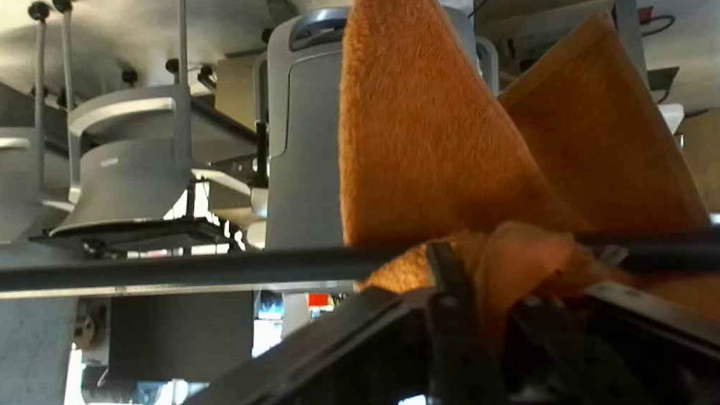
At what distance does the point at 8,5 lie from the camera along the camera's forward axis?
5.785 feet

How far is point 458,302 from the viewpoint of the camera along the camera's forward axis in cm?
12.3

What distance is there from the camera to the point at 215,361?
205.6 cm

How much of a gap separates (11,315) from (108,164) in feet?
3.73

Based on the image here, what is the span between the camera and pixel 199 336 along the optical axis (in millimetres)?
2115

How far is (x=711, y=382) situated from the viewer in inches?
4.01

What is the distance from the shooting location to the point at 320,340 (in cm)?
10.9

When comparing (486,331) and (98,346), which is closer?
(486,331)

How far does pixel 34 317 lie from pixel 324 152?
1850 mm

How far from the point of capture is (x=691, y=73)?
2.19 meters

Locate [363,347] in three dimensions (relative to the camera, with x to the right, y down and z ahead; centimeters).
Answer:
(0.1, 3.0, 10.8)

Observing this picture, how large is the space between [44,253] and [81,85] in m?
0.73

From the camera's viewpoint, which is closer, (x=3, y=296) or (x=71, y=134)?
(x=3, y=296)

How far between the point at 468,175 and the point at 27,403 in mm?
2573

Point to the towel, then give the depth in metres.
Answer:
(450,174), 0.212 metres

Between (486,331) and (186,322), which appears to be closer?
(486,331)

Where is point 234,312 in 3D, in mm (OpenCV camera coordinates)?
(-494, 437, 2071)

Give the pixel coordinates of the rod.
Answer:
[171, 269]

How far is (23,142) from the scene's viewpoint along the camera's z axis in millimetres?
1721
